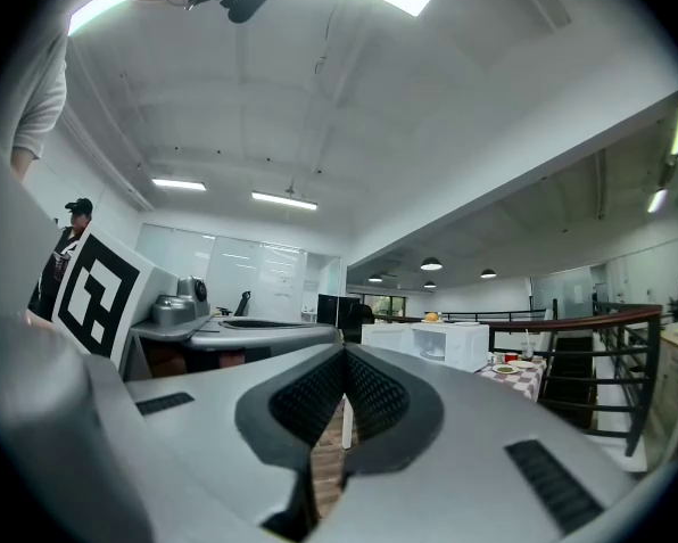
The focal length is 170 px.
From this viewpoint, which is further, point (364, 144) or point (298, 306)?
point (298, 306)

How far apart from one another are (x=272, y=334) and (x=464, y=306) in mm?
7044

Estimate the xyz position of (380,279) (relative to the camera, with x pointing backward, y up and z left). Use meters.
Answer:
(-6.473, -0.314, -1.598)

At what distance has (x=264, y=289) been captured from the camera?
3703 mm

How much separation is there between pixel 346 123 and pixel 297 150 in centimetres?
105.0

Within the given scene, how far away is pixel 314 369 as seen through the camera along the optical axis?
0.264 ft

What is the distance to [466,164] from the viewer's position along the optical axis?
1383 mm

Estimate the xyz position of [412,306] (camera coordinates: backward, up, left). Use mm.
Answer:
(-6561, -1460, -2970)

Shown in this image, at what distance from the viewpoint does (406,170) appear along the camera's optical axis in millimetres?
2420

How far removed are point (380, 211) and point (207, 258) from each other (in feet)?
12.797

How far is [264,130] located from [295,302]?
138.19 inches

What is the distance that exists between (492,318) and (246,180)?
8120 mm

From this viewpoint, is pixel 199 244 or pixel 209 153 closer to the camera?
pixel 209 153

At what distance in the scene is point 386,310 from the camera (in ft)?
21.293

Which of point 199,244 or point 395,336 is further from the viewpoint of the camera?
point 199,244

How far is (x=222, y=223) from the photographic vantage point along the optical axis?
11.810ft

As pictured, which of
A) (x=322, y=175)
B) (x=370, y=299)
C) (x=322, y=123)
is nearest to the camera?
(x=322, y=123)

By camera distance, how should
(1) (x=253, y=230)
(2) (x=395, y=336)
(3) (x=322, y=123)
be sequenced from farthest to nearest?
1. (1) (x=253, y=230)
2. (3) (x=322, y=123)
3. (2) (x=395, y=336)

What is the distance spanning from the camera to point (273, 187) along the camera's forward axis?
11.552ft

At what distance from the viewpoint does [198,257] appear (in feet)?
10.844

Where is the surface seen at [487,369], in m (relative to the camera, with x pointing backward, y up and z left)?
(-0.706, -0.571, -0.831)

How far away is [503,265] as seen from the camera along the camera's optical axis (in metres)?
3.919

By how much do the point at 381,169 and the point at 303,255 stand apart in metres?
2.642
